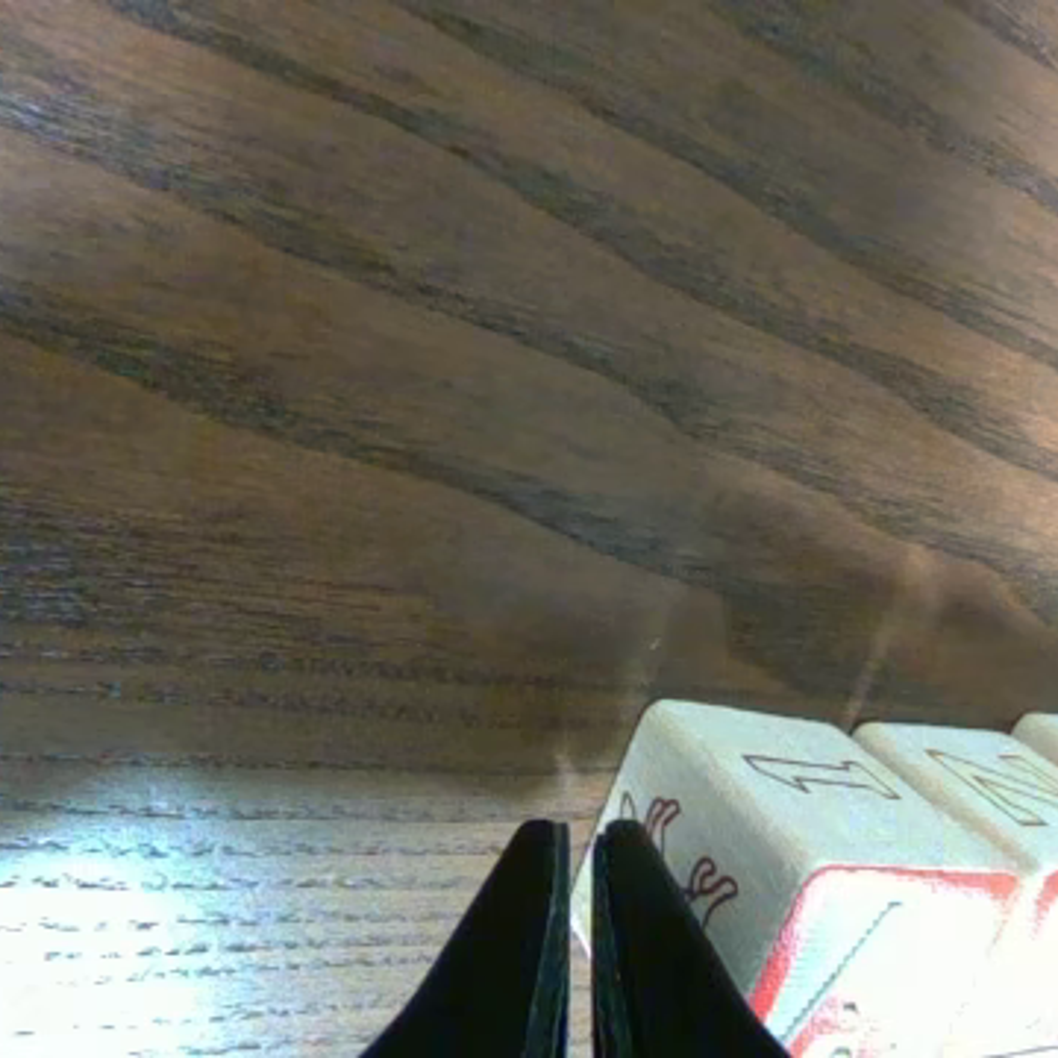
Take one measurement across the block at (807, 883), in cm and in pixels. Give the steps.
True size ≈ 4.2 cm
Edge pixels: (631, 747), (959, 1001)
Size in pixels = √((959 − 631)² + (1001 − 747)²) = 415 px
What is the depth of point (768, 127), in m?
0.090
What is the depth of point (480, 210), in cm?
8.2
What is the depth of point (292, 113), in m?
0.074
